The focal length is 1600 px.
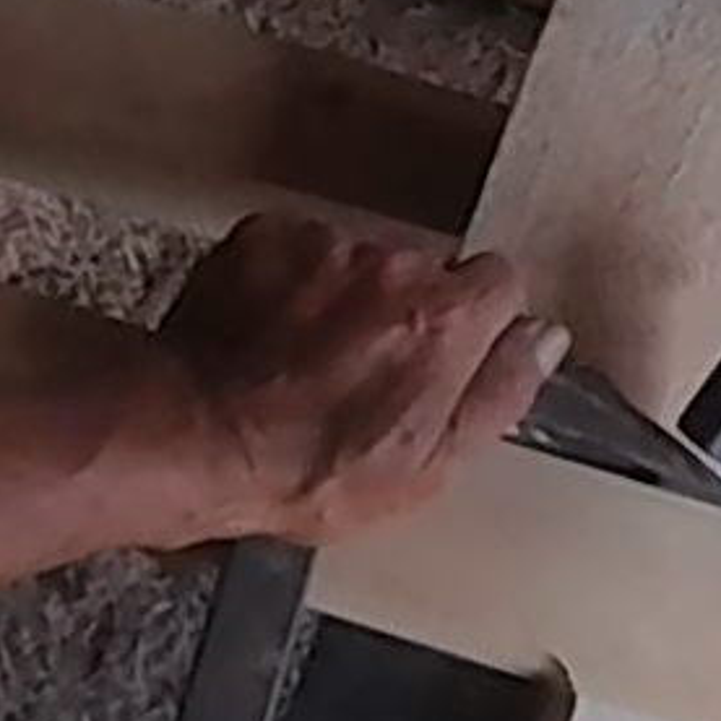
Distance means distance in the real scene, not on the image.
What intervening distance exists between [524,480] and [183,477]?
12.6cm

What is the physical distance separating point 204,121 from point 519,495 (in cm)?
21.0

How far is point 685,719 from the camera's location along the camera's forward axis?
1.660 ft

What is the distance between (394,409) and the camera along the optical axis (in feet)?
1.541

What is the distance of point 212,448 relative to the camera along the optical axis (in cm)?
45.4

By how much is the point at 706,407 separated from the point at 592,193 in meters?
0.087

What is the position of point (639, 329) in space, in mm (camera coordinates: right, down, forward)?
(95, -11, 552)

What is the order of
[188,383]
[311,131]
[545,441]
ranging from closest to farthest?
[188,383], [545,441], [311,131]

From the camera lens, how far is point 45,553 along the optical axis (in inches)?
16.71

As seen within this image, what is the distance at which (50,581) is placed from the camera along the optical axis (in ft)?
3.931

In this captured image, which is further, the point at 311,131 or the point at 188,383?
the point at 311,131

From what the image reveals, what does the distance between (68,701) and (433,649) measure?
0.735 m

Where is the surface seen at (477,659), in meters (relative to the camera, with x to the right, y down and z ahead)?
(0.037, 0.095, 0.516)

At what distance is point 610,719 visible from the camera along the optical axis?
508mm

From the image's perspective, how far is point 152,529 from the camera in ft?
1.465

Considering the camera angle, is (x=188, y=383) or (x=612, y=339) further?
(x=612, y=339)

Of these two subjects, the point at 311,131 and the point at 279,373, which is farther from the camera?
the point at 311,131

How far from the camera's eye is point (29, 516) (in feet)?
1.363

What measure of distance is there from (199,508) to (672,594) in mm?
160

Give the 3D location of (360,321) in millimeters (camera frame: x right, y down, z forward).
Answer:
(0, -12, 476)

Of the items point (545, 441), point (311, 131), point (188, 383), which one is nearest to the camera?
point (188, 383)

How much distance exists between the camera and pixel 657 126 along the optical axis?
22.06 inches

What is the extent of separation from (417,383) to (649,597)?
0.110m
